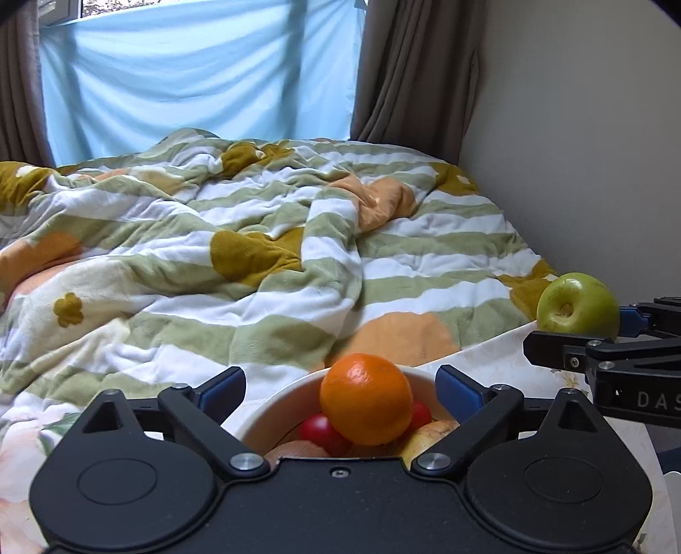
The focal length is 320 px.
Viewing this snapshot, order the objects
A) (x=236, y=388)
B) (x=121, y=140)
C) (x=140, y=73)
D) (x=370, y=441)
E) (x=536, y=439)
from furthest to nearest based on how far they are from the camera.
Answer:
(x=121, y=140), (x=140, y=73), (x=370, y=441), (x=236, y=388), (x=536, y=439)

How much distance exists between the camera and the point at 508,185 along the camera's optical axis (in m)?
0.93

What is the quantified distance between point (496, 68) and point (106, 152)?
5.077 ft

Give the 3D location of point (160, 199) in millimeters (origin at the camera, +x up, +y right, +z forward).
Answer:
(224, -412, 618)

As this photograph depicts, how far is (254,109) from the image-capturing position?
106.8cm

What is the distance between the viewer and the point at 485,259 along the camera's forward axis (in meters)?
0.67

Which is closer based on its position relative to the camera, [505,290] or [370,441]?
[370,441]

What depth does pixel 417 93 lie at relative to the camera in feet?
3.36

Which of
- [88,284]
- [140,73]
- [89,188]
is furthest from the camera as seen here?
[140,73]

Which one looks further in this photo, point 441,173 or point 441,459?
point 441,173

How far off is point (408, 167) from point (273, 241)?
0.54 m

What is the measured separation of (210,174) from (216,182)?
0.03 metres

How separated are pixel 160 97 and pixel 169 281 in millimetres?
925

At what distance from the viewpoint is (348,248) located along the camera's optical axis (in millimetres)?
608

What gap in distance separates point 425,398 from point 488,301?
1.178ft

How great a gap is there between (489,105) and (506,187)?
1.054 feet

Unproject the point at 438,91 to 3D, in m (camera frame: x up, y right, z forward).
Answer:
(0.808, 0.383, 1.014)

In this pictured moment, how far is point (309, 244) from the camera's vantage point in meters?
0.55

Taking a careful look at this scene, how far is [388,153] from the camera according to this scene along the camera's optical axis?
3.281ft

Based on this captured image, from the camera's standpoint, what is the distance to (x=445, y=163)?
0.99 meters

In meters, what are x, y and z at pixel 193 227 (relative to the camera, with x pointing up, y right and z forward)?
(0.131, -0.278, 0.543)

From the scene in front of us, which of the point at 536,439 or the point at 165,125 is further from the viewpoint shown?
the point at 165,125

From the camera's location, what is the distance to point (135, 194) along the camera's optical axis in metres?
0.59
